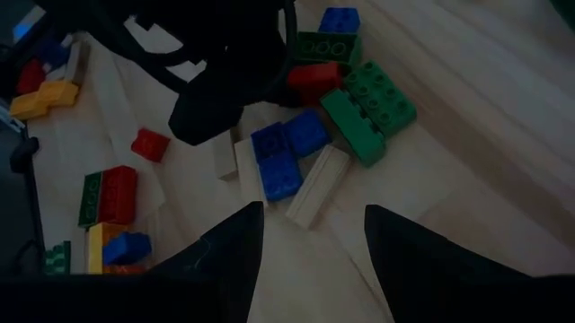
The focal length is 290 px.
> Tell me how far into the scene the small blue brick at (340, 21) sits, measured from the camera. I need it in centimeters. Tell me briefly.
Around 27.9 cm.
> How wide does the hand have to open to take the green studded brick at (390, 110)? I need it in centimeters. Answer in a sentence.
It measures about 3.0 cm.
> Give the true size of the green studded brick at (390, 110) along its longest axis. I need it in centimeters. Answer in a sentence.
It measures roughly 6.5 cm.
